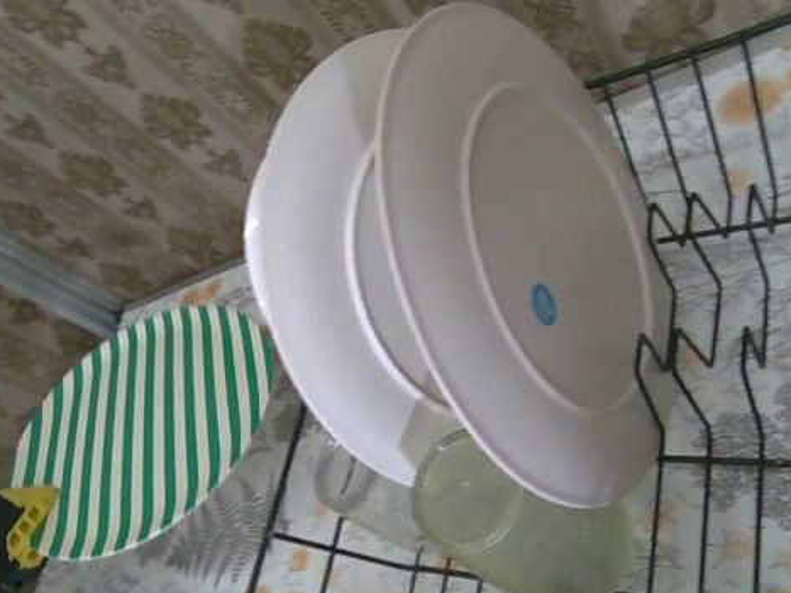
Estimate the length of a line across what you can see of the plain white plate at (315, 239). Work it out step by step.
Physical span: about 18.8 cm
Edges: (315, 70), (370, 466)
Apparent span = sqrt((370 - 315)^2 + (466 - 70)^2) = 400 px
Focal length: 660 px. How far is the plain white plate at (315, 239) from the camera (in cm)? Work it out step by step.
Distance = focal length * physical span / apparent span = 660 * 18.8 / 400 = 31.0 cm
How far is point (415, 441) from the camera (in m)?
0.332
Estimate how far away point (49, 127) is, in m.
0.649
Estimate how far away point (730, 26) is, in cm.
49.8
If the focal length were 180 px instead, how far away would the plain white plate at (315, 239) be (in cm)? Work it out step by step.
Distance = focal length * physical span / apparent span = 180 * 18.8 / 400 = 8.5 cm
